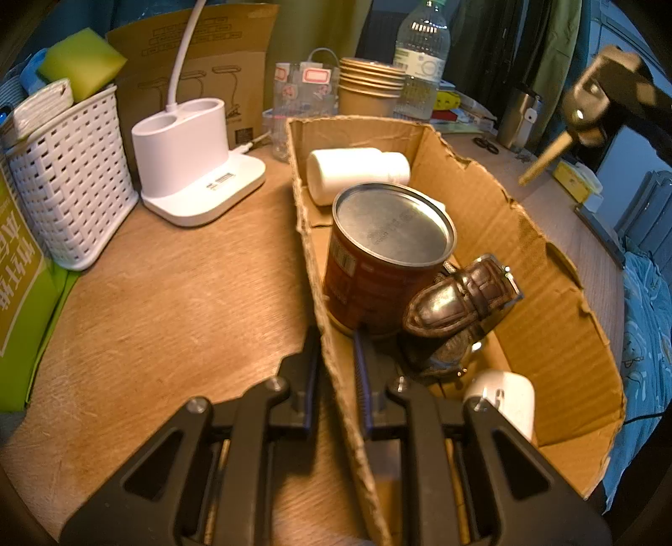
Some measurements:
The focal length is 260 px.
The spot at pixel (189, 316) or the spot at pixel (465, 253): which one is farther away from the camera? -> spot at pixel (465, 253)
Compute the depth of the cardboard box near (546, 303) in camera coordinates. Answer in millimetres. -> 108
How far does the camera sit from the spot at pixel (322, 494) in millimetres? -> 85
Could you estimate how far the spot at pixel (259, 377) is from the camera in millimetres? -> 117
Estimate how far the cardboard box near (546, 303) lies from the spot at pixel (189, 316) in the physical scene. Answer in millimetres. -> 203
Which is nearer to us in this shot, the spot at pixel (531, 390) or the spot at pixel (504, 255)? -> spot at pixel (531, 390)
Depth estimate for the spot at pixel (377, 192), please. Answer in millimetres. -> 120
